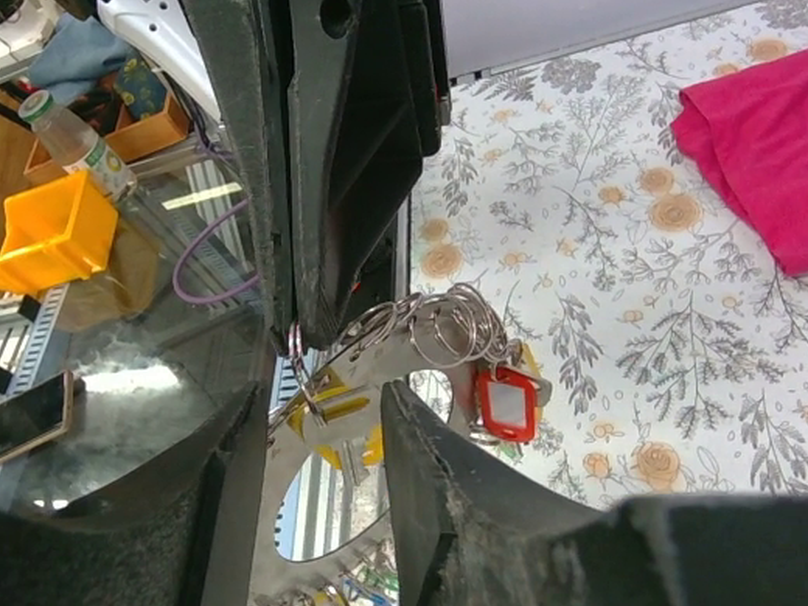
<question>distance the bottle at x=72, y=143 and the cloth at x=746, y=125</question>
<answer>28.9 in</answer>
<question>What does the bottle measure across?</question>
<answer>2.5 in</answer>
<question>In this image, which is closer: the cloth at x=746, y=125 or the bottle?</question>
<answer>the cloth</answer>
